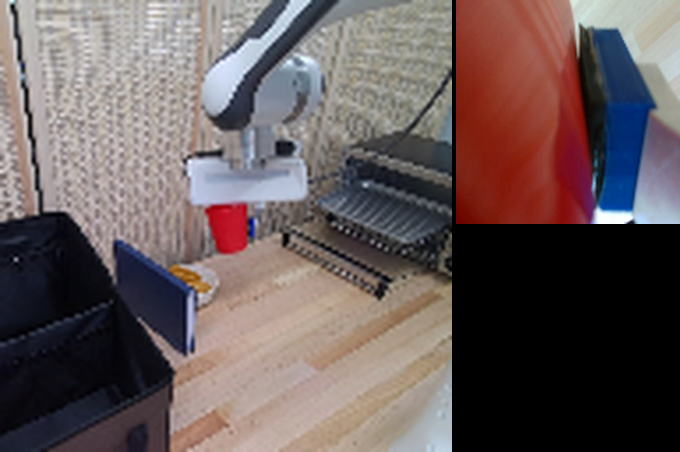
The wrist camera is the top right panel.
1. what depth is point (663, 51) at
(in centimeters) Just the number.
29.9
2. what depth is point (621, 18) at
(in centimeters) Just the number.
26.6
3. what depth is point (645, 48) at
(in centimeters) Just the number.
29.3
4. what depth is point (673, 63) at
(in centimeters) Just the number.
31.2
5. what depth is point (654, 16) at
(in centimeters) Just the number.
27.0
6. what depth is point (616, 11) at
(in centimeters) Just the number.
26.1
